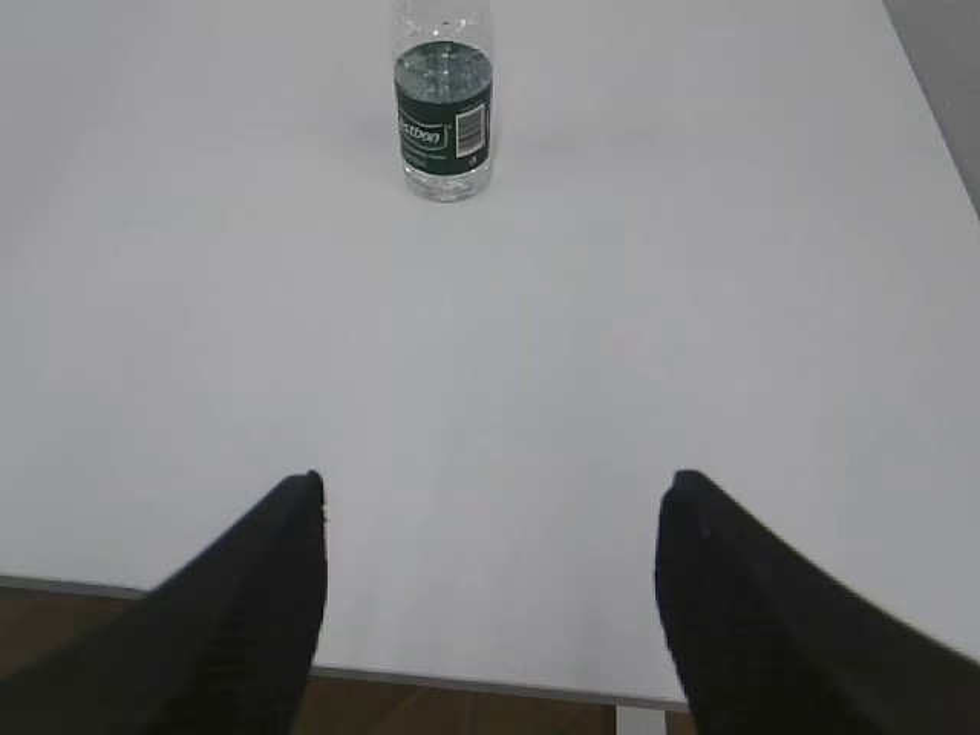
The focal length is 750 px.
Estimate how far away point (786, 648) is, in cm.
7.8
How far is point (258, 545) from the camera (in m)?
0.091
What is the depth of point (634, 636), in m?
0.327
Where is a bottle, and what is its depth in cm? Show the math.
Pixel: (444, 37)
Opposite edges: (397, 101), (490, 101)
Span in pixels = 490 − 397 = 93 px
Physical span ≈ 5.5 cm
Distance from the camera = focal length × physical span / span in pixels = 750 × 5.5 / 93 = 44.4 cm
